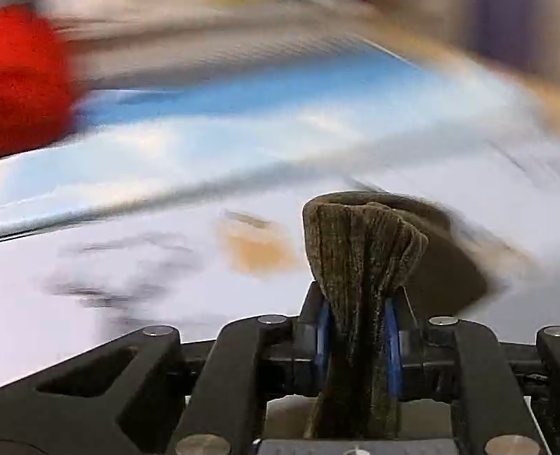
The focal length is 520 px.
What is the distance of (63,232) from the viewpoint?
2.118 ft

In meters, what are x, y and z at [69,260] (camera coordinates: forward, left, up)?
(0.588, 0.249, -0.042)

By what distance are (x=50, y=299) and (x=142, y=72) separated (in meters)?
0.913

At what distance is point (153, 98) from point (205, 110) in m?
0.157

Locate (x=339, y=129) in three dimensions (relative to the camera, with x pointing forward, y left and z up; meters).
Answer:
(0.851, -0.096, 0.160)

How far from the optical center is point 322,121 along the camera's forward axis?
893 millimetres

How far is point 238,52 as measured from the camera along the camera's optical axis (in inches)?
53.63

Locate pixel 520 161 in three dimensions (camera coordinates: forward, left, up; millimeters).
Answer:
(697, -343, 92)

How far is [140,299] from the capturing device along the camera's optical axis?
518 mm

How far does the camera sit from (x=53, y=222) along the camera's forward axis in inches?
26.31

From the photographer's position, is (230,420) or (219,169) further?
(219,169)

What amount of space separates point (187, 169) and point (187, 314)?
1.030ft

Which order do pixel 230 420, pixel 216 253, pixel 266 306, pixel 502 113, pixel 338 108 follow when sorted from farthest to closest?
pixel 338 108, pixel 502 113, pixel 216 253, pixel 266 306, pixel 230 420

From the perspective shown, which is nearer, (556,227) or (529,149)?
(556,227)

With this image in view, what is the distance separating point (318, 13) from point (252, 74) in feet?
1.074

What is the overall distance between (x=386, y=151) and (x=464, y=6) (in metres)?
0.759

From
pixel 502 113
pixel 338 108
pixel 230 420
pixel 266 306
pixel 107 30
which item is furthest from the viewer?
pixel 107 30

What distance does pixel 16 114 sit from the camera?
0.834 meters

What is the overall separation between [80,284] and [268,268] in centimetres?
20.7

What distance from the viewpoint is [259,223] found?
2.051ft

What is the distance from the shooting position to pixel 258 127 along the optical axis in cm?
88.4

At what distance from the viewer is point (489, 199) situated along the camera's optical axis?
2.021 feet

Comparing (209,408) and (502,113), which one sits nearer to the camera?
(209,408)
